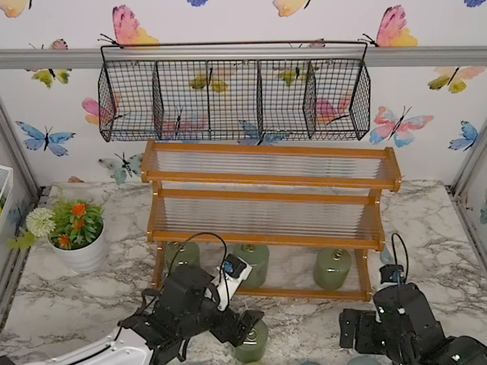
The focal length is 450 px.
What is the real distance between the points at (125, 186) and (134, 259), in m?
0.26
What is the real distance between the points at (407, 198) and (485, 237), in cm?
21.4
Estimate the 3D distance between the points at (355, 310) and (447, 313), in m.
0.39
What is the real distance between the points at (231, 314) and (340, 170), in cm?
63.6
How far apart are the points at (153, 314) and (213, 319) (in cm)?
11.2
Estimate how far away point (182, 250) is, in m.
0.98
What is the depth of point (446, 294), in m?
1.03
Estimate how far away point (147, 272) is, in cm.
106.4
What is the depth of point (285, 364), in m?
0.92
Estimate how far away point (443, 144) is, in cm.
116.3
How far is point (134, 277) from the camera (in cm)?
106.0
